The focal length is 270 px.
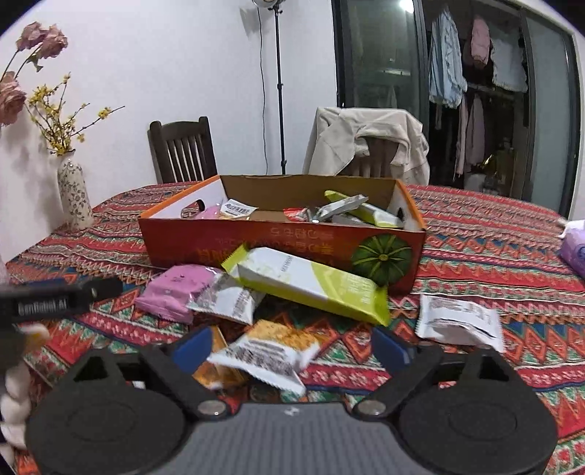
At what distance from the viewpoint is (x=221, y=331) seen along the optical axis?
0.743 feet

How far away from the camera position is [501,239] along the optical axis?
0.37 metres

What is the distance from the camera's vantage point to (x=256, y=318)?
0.792ft

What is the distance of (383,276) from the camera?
0.839 ft

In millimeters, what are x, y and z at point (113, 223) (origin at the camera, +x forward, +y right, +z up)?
(499, -395, 89)

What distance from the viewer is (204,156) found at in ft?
3.82

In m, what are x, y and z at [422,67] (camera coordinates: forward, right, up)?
(1.432, 0.946, 1.436)

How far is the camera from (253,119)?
5.203 feet

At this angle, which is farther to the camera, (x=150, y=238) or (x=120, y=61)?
(x=120, y=61)

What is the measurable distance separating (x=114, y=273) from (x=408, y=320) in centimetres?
36.6

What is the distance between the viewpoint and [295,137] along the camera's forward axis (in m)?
1.77

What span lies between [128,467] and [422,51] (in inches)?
90.30

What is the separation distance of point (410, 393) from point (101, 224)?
0.65 m

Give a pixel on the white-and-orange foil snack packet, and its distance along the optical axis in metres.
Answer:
(269, 353), 0.166 metres

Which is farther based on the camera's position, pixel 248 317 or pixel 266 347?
pixel 248 317

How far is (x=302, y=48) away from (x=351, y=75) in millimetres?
406

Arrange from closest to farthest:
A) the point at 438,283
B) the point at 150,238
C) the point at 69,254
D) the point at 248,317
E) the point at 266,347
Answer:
the point at 266,347 < the point at 248,317 < the point at 438,283 < the point at 150,238 < the point at 69,254

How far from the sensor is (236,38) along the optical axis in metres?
1.23
